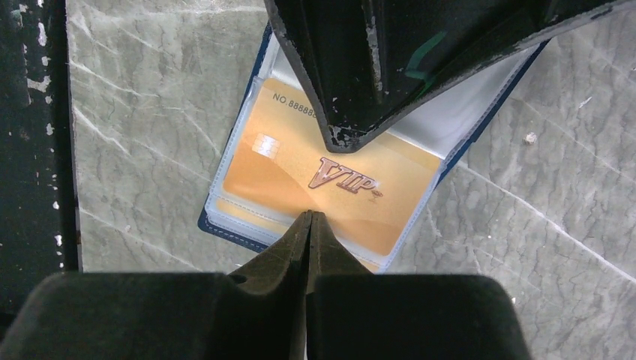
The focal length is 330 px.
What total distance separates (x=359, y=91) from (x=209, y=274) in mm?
87

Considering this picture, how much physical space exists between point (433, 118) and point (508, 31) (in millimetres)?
69

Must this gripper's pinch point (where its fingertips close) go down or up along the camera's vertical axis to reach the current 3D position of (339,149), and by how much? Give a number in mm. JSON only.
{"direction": "up", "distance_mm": 30}

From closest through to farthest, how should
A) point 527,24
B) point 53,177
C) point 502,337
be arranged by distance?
1. point 502,337
2. point 527,24
3. point 53,177

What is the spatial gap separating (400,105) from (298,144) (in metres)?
0.052

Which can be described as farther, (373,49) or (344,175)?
(344,175)

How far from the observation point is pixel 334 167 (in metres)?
0.148

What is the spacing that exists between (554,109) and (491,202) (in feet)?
0.178

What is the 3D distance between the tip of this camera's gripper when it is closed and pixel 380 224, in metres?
0.033

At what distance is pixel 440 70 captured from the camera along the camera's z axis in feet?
0.320

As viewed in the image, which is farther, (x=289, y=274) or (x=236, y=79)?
(x=236, y=79)

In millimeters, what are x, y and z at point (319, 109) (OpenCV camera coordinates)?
(-1, -24, 115)

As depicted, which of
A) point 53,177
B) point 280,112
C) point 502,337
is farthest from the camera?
point 53,177

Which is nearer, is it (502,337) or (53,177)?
(502,337)

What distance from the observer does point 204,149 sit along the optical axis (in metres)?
0.162

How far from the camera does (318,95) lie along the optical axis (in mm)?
109

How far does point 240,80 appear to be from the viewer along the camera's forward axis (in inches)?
5.96

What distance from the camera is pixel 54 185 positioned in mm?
166

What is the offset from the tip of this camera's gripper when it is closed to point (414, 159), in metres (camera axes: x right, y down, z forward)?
(0.048, -0.027, 0.002)

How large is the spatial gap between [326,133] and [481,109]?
0.081 metres

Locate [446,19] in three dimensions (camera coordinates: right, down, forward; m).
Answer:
(0.033, -0.042, 0.086)

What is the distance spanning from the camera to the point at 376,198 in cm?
15.2

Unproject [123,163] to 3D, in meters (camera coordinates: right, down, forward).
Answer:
(-0.101, -0.007, 0.163)

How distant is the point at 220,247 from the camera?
179 millimetres

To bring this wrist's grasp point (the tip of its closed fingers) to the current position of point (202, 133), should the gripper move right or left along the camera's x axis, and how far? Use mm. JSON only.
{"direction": "left", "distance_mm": 53}

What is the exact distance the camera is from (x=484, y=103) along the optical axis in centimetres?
15.4

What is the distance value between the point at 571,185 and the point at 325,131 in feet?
0.457
